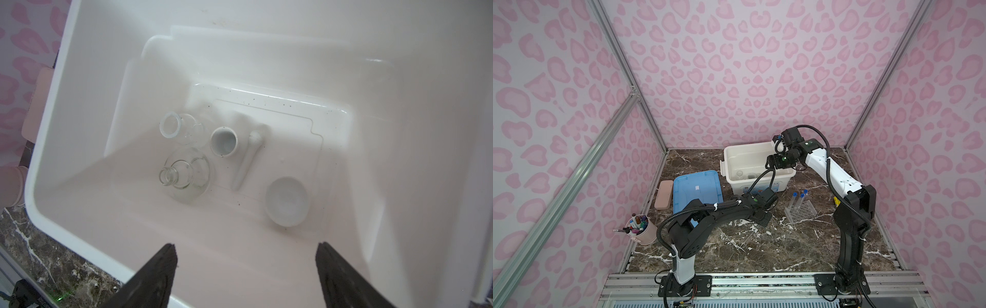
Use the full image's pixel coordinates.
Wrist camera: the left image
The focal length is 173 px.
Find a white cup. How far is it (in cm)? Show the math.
Position in the image: (224, 141)
Endpoints: (210, 141), (237, 141)
Span in pixels = 237 - 210 = 27 px
Physical span ≈ 4.2 cm
Depth = focal length * physical span / span in pixels = 173 * 4.2 / 27 = 26.9 cm
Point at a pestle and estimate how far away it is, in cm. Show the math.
Position in the image: (247, 162)
Endpoints: (238, 190), (258, 132)
Span in pixels = sqrt((258 - 238)^2 + (190 - 132)^2) = 61 px
Physical span ≈ 9.5 cm
Depth = focal length * physical span / span in pixels = 173 * 9.5 / 61 = 26.9 cm
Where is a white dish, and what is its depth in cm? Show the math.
Position in the image: (287, 200)
Endpoints: (264, 202), (309, 202)
Span in pixels = 309 - 264 = 45 px
Physical span ≈ 6.1 cm
Depth = focal length * physical span / span in pixels = 173 * 6.1 / 45 = 23.5 cm
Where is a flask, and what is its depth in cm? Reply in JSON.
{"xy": [186, 176], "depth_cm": 24.5}
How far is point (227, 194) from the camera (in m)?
0.289
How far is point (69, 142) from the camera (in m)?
0.180
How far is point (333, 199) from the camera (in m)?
0.246
